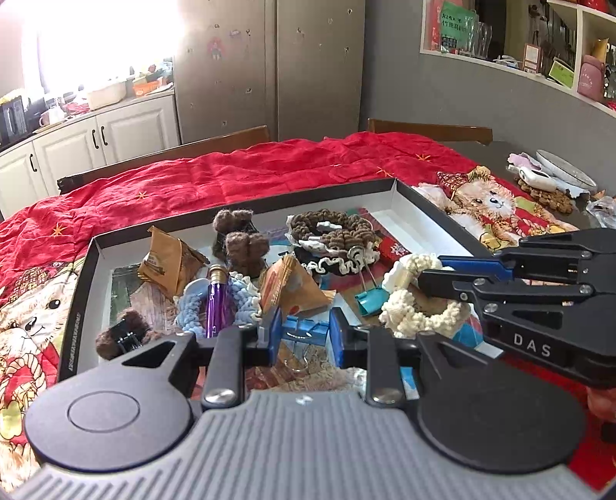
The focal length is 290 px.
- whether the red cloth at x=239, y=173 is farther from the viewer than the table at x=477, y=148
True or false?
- False
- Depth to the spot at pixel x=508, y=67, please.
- 664 mm
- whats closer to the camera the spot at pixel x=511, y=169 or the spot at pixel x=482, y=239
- The spot at pixel x=482, y=239
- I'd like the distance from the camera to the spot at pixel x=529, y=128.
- 678 mm
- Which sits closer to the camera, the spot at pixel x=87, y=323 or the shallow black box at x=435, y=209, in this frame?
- The spot at pixel x=87, y=323
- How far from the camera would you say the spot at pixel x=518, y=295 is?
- 110 mm
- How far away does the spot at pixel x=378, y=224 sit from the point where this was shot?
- 287 mm
